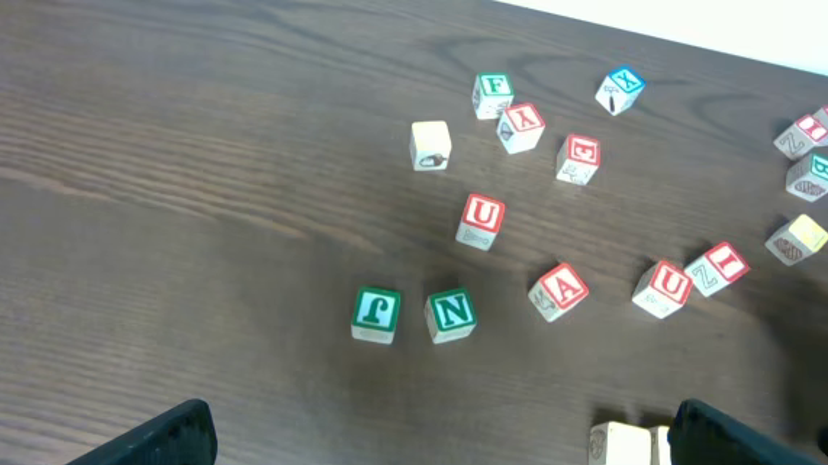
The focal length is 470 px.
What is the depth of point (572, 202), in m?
0.431
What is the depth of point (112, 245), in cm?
35.6
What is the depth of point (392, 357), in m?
0.348
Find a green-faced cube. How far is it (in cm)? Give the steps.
Pixel: (374, 317)
Opposite edges: (371, 341), (379, 290)
Apparent size = √((379 − 371)² + (341 − 290)²) = 52 px
Actual size ≈ 3.8 cm
Distance from the camera = focal length × actual size ÷ apparent size = 470 × 3.8 ÷ 52 = 34.3 cm
